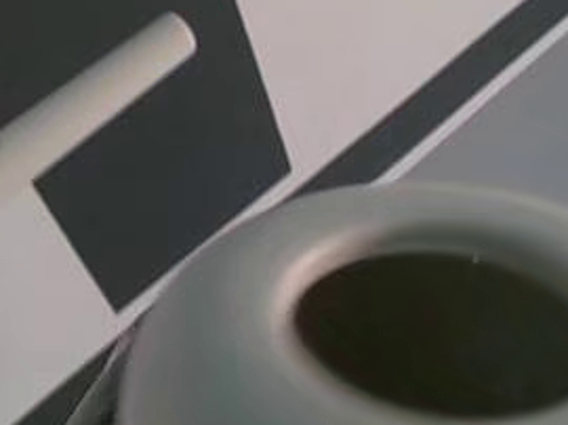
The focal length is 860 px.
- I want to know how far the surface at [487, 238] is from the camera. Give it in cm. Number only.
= 7.3
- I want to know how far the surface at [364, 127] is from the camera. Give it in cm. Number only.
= 81.0
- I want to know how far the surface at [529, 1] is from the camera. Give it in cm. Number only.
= 90.9
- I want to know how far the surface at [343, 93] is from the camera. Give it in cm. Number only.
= 76.3
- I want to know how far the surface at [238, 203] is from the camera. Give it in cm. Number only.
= 72.8
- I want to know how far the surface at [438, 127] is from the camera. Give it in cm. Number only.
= 89.3
